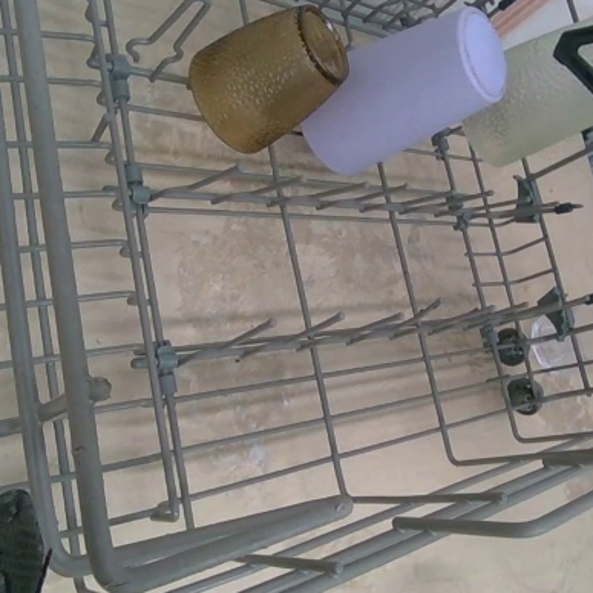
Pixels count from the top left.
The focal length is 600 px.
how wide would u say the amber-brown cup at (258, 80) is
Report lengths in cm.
6.4
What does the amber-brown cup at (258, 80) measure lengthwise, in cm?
9.5
